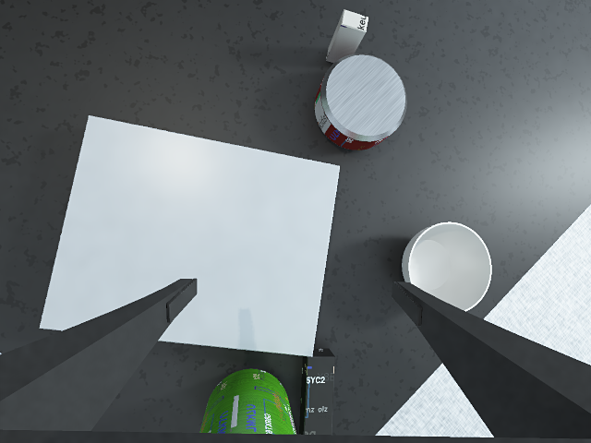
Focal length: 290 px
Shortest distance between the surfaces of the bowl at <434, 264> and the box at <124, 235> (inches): 3
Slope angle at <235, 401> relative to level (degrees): 90
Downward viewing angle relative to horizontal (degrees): 80
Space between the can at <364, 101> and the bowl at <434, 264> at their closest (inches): 4
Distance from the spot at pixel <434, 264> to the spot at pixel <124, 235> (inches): 11
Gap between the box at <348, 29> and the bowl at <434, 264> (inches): 7
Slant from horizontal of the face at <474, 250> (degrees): 74
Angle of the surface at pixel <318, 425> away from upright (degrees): 90
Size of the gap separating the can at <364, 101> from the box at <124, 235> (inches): 1
